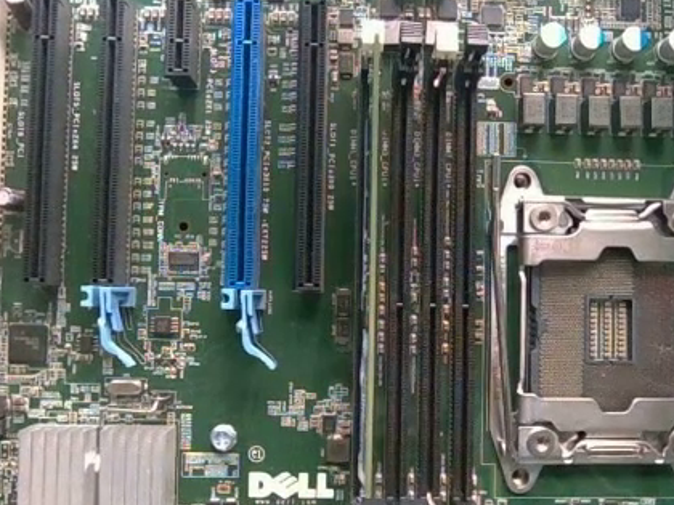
Looking at this photo, what's the depth of the ram at pixel 368,262? 8.0 inches.
How far into the scene is the spot at 350,289, counting from the camera? 8.0 inches.
Guess how far the spot at 429,177 is from the lens. 8.0 inches.
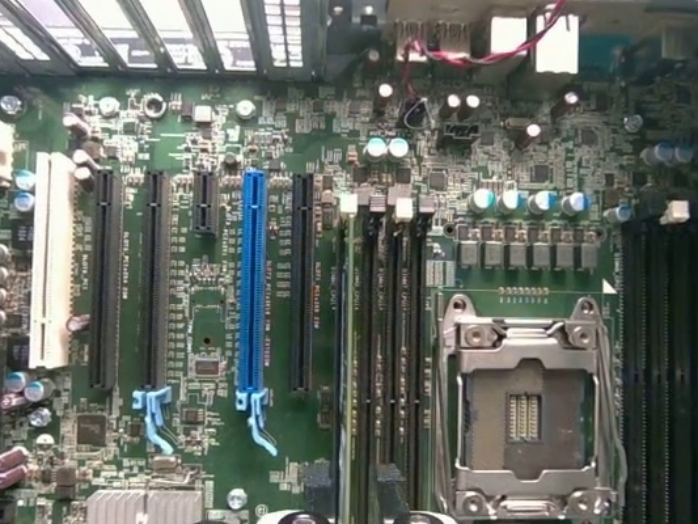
Looking at this photo, what's the depth of the CPU socket at pixel 524,408? 8.8 inches.
How far into the scene is the ram at pixel 349,362, counting from the camera? 8.5 inches.
Guess how far the spot at 426,364 is from the lens. 8.8 inches.
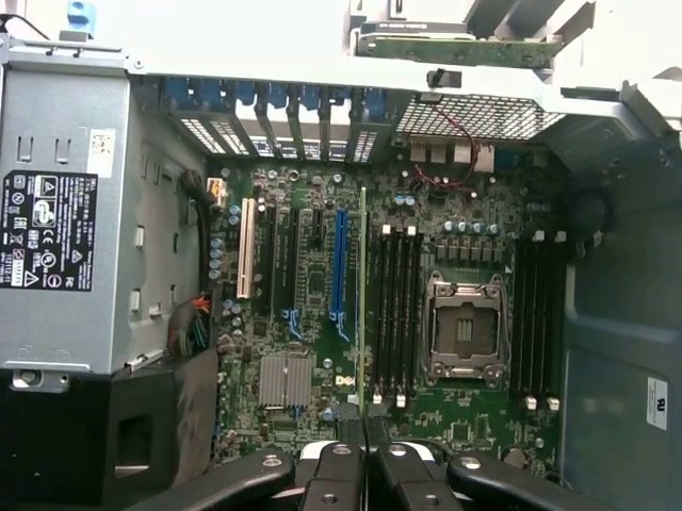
Looking at this photo, what's the depth of the CPU socket at pixel 465,331? 14.8 inches.
How far into the scene is the spot at 662,40, counting from the camera? 16.4 inches.
Guess how far the spot at 426,293 is from the lens. 14.7 inches.
